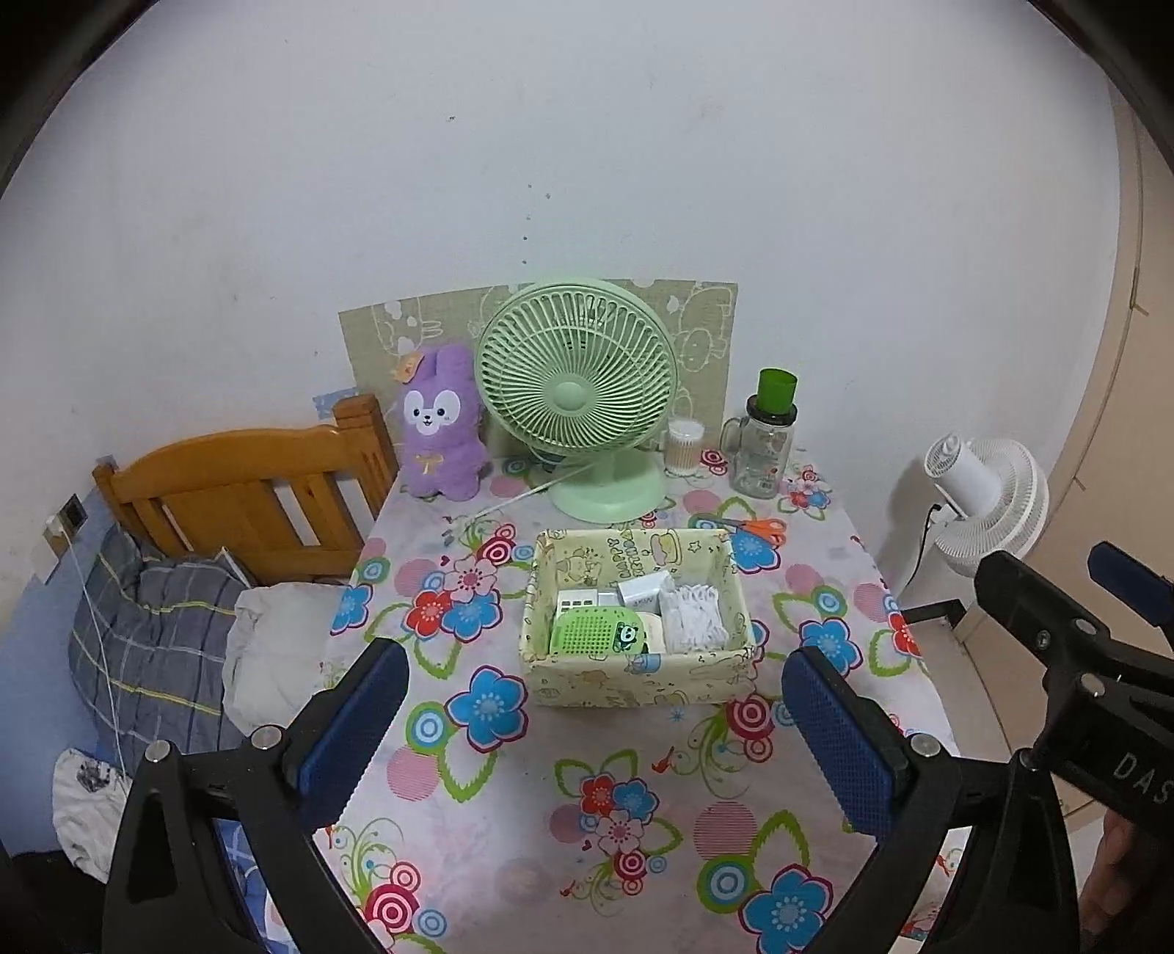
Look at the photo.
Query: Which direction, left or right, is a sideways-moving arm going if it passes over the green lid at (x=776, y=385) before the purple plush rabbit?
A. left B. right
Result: A
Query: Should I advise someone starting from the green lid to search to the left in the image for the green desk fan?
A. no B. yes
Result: B
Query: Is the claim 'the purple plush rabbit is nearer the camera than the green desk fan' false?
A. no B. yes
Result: B
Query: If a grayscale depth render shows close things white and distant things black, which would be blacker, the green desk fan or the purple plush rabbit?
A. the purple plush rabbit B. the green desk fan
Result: A
